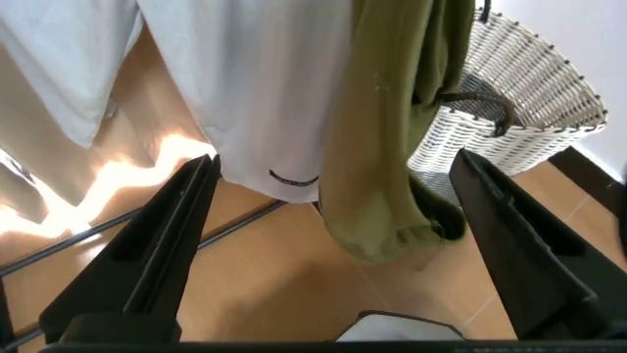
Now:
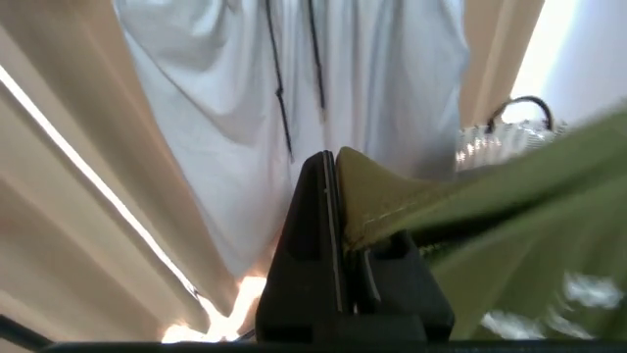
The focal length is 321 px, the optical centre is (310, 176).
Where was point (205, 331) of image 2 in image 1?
[38, 221]
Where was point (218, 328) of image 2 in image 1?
[61, 219]
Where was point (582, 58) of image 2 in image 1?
out of view
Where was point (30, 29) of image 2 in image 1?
out of view
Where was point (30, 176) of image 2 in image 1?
out of view
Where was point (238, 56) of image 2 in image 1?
out of view
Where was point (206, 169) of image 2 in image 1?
out of view
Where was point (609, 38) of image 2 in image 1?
out of view
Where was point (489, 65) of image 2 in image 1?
out of view
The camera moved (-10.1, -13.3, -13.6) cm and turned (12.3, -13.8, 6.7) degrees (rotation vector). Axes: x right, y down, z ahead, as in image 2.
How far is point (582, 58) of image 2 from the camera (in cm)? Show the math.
In image 1: out of view, so can't triangulate
Estimated depth ≈ 99.7 cm
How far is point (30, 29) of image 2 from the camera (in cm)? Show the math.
In image 1: out of view, so can't triangulate
Estimated depth ≈ 38.9 cm
